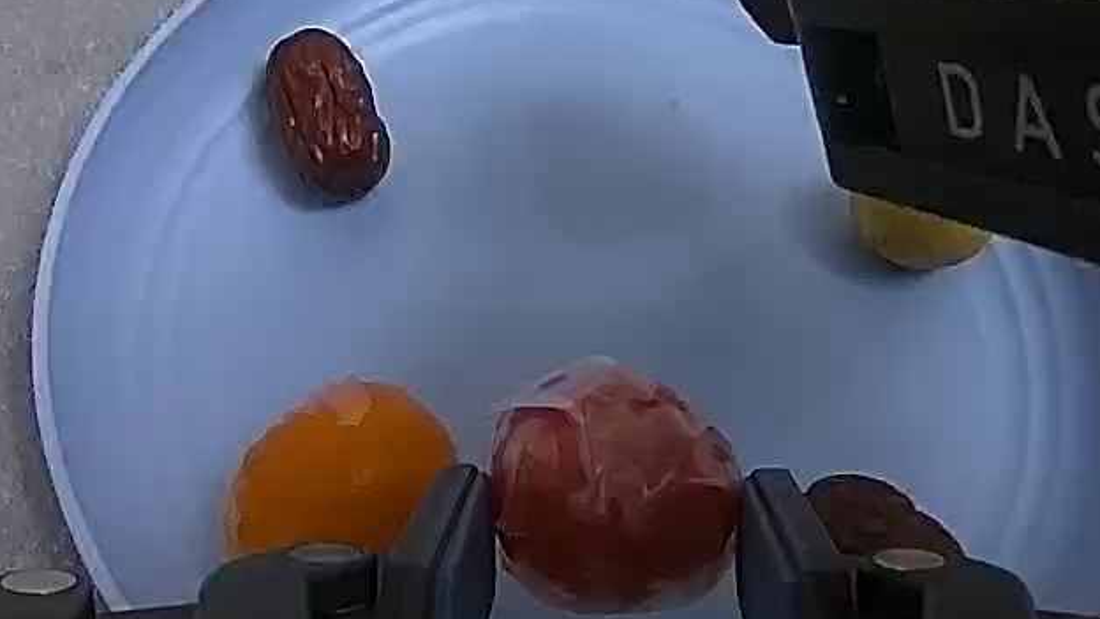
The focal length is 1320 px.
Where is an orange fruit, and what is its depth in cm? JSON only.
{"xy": [337, 471], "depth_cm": 19.2}
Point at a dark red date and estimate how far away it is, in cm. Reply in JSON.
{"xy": [328, 119], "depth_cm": 24.2}
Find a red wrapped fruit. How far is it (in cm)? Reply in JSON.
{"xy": [614, 480], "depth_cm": 14.6}
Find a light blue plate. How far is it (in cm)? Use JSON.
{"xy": [170, 133], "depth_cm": 23.9}
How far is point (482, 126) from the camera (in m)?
0.26
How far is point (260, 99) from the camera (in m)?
0.25
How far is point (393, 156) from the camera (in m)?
0.26
